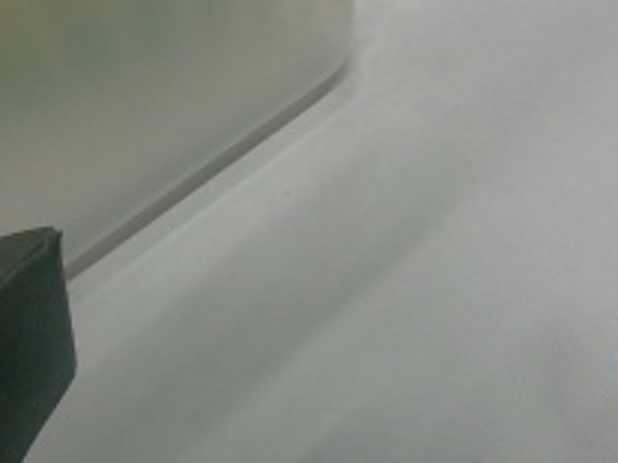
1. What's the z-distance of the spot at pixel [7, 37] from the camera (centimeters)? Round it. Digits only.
12
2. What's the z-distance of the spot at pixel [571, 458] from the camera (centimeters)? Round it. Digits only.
12
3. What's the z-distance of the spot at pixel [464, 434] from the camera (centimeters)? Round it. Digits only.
13
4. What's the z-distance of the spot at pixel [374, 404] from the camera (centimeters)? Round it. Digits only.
13
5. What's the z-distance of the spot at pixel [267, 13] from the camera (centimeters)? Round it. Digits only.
16
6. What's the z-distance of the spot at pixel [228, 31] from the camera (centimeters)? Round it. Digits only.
16
